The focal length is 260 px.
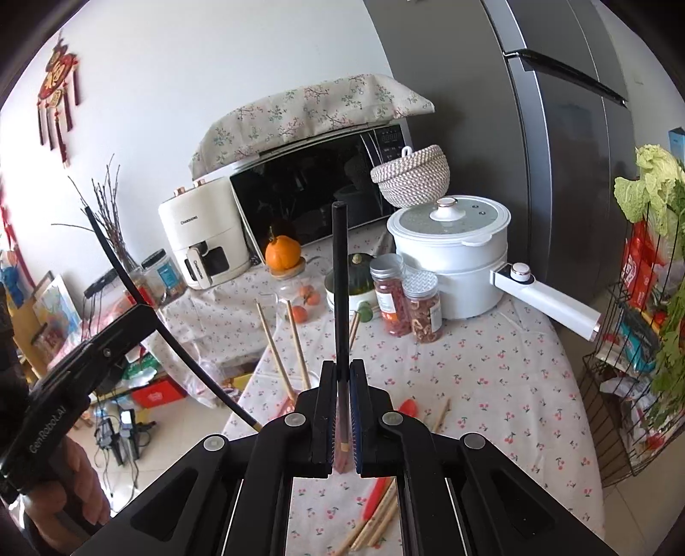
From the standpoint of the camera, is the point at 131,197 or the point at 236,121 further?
the point at 131,197

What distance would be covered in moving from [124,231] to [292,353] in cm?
87.0

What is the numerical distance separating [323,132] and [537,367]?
64.4cm

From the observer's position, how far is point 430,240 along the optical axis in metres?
0.38

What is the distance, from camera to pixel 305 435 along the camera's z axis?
0.07 meters

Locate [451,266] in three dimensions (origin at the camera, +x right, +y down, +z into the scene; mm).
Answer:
(171, -55, 395)

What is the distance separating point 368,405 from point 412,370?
0.35 metres

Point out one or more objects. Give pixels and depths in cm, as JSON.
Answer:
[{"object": "red spoon", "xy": [377, 492], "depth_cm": 26.4}]

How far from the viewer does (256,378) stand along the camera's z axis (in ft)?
1.63

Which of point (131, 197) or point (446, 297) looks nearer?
point (446, 297)

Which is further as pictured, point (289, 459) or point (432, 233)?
point (432, 233)

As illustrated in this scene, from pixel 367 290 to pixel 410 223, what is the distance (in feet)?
0.53

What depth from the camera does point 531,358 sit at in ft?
1.14

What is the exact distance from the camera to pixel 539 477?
0.20 metres

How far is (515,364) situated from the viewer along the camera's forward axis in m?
0.35

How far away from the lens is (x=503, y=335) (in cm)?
40.9

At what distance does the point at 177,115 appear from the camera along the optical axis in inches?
24.10

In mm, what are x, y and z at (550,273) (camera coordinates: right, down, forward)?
(509, -68, 505)
